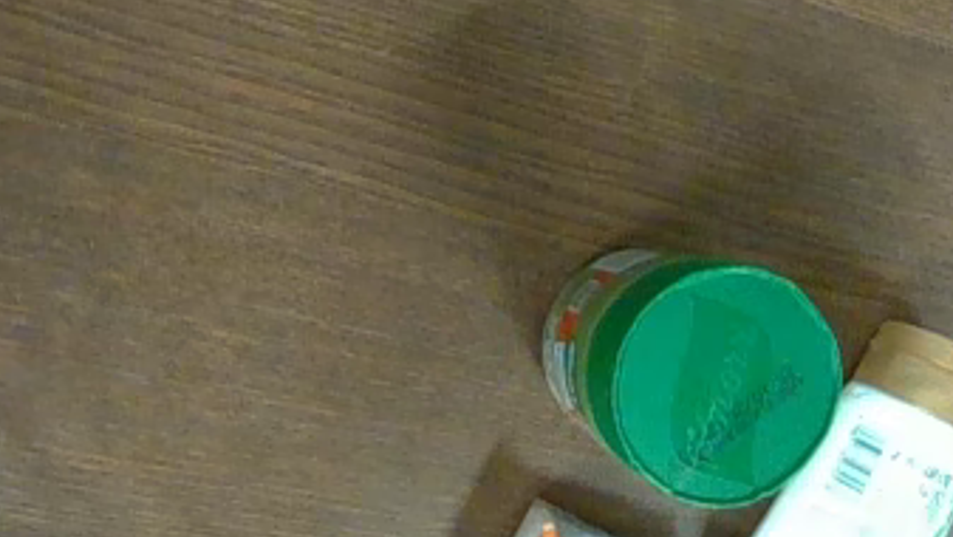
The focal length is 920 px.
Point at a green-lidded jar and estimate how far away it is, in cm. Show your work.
Pixel: (688, 343)
Edges: (627, 462), (755, 269)
Size in the image = sqrt((755 - 627)**2 + (462 - 269)**2) = 232 px
True size ~ 6.1 cm
Distance = focal length * true size / size in the image = 920 * 6.1 / 232 = 24.2 cm
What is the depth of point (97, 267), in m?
0.29
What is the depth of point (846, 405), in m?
0.31
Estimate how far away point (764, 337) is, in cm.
24.5
